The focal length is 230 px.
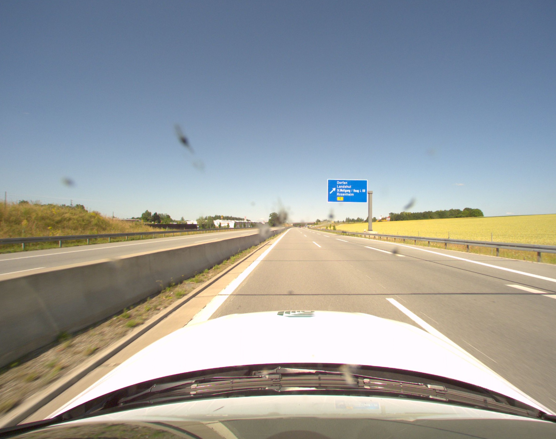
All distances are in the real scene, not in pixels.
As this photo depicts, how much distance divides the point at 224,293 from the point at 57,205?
27580mm

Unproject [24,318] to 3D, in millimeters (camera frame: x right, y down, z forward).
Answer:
(-2991, 1161, 2896)

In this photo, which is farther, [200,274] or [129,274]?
[200,274]

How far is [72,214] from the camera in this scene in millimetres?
24251

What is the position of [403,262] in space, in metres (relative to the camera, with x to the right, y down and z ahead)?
(5.21, 1.77, 9.10)

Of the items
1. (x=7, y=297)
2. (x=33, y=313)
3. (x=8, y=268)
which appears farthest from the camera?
(x=8, y=268)

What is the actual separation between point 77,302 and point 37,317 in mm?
520

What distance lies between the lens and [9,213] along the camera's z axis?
1885cm

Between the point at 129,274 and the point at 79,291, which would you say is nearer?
the point at 79,291

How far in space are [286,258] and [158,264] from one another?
246 inches

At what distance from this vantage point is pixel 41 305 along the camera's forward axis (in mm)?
3087

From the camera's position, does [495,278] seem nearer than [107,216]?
Yes

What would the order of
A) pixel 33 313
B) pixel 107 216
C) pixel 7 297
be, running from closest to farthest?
pixel 7 297, pixel 33 313, pixel 107 216

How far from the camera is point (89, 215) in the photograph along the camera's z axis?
25.9 meters

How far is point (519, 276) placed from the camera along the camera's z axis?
20.6ft

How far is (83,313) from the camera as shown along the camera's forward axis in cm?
348

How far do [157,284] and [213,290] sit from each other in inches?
47.6

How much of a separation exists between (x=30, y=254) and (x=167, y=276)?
12.0 meters

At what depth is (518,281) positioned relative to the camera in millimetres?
5758

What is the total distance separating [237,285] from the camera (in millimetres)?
5962

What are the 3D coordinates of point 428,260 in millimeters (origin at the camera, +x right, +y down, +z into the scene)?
(6762, 1801, 9716)

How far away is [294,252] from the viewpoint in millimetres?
13295

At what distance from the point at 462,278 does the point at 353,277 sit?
10.1 ft
